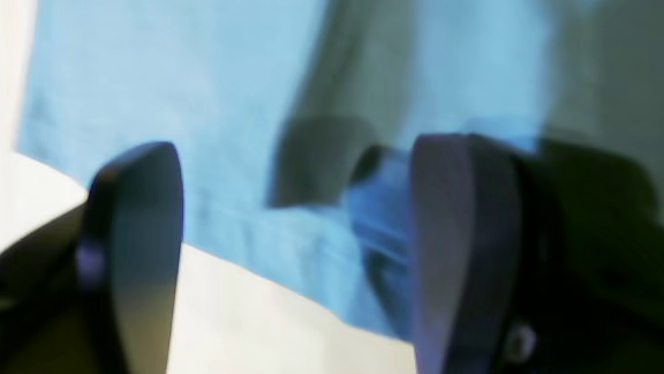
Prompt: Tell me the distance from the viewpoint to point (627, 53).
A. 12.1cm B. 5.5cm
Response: A.

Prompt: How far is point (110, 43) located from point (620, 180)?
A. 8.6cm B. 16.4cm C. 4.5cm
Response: B.

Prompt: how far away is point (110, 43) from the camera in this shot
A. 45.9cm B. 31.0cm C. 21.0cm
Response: C.

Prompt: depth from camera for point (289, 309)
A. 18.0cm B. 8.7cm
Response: A.

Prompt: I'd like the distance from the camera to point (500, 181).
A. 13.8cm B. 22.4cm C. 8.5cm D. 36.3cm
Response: C.

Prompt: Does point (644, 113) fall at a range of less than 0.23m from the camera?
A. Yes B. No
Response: A.

